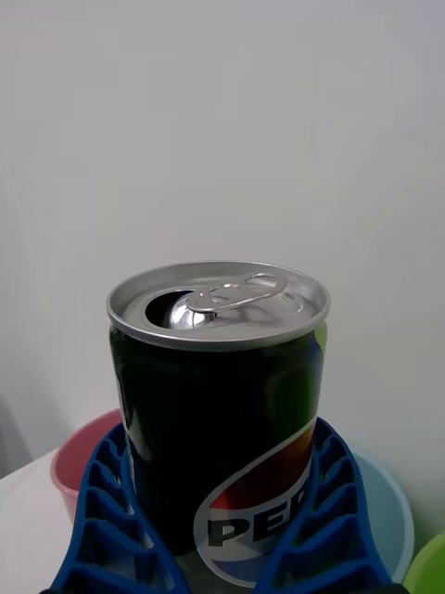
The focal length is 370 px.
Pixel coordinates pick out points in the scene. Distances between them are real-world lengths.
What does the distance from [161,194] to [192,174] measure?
51 millimetres

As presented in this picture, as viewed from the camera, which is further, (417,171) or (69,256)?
(69,256)

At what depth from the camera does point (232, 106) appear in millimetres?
290

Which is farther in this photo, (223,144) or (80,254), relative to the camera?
(80,254)

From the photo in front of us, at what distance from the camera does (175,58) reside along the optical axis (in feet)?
1.038

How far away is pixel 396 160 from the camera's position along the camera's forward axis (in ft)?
0.720

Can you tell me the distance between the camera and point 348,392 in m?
0.288

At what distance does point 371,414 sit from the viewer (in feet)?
0.915

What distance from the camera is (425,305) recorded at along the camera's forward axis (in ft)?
0.756

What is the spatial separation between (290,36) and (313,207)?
11.5 centimetres

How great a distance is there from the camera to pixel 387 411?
269 mm

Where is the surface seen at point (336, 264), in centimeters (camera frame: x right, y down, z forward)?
(8.5, -2.5, 26.5)

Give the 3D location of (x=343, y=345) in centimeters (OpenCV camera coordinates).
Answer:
(9.5, 3.5, 27.9)

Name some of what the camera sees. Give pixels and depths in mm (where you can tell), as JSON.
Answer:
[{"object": "pink bin", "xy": [80, 459]}, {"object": "light blue bin", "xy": [384, 515], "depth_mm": 244}, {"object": "can", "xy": [218, 400]}]

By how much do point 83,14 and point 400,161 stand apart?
0.378 m

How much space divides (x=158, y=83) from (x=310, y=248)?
0.709ft

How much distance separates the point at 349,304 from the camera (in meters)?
0.266

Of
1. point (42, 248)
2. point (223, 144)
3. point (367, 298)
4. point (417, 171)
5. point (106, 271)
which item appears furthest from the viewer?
point (42, 248)
